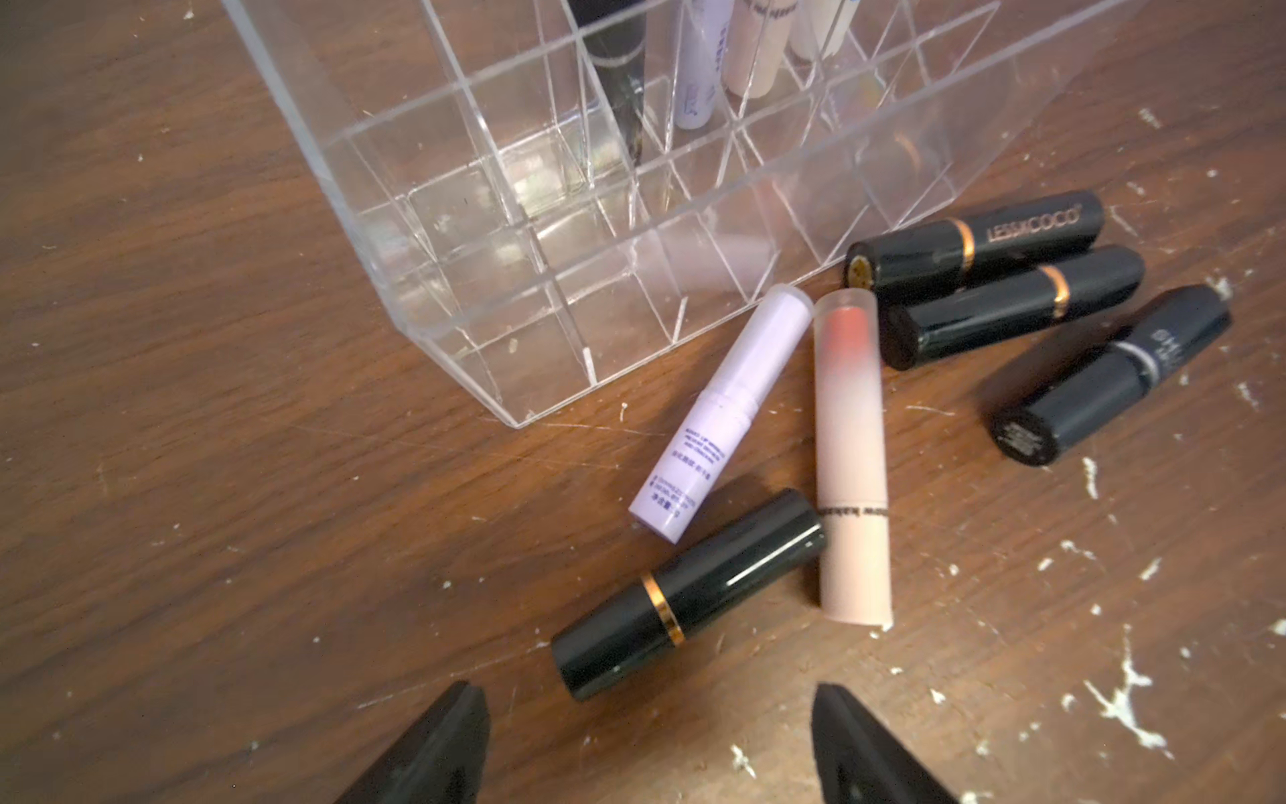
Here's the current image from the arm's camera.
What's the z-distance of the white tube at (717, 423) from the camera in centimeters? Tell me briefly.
The distance between the lens and the white tube at (717, 423) is 13.3 cm.
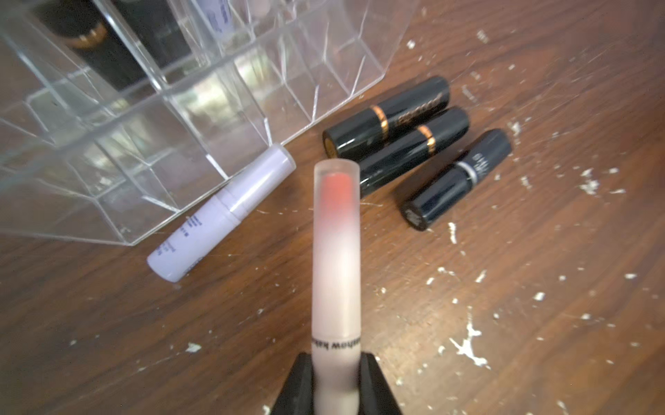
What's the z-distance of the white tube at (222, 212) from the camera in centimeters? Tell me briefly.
The distance between the lens and the white tube at (222, 212) is 11.4 cm.
